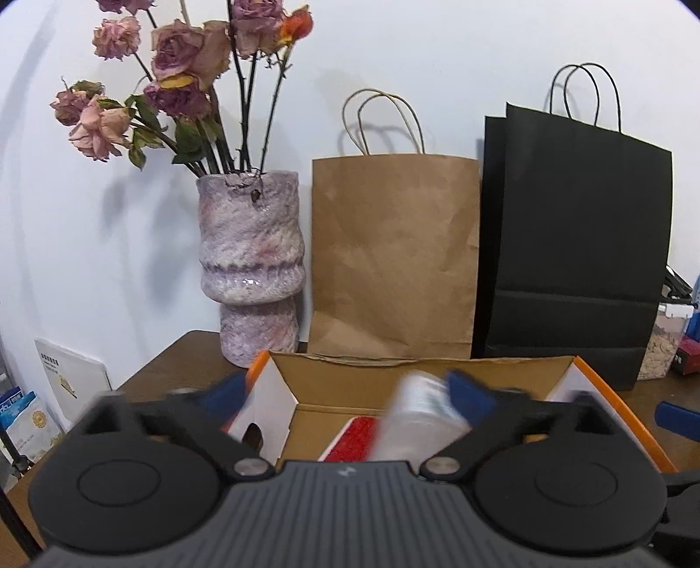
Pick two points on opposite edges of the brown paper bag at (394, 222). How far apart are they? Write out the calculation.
Actual size ≈ 20.2 cm
Opposite edges: (312, 221), (478, 225)
Size in pixels = sqrt((478 - 312)^2 + (225 - 221)^2) = 166 px
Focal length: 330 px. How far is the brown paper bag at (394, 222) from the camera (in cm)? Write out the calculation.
Distance from the camera = focal length * actual size / size in pixels = 330 * 20.2 / 166 = 40.2 cm
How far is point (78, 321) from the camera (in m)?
0.60
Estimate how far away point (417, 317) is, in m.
0.37
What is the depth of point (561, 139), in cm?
26.5
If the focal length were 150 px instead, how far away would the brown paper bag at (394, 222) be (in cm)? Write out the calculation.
Distance from the camera = focal length * actual size / size in pixels = 150 * 20.2 / 166 = 18.3 cm
